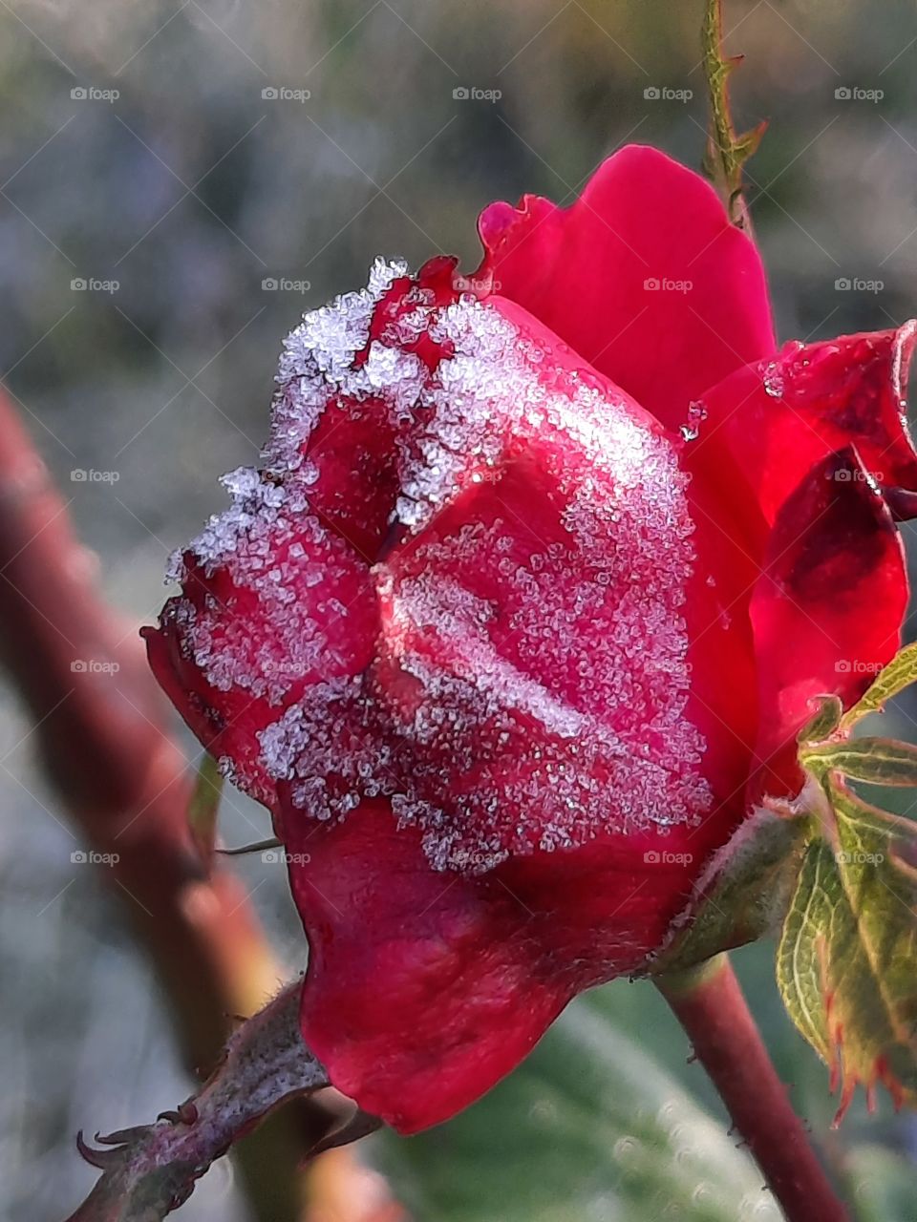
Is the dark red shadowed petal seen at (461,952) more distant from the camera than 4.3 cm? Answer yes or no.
yes
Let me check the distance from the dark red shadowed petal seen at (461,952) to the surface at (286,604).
2.2 cm
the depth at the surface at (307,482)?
9.1 cm
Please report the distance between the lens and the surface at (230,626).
9.2 cm
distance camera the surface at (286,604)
9.0 cm
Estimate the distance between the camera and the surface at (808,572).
9.3 cm
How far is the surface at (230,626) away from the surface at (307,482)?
0.9 cm
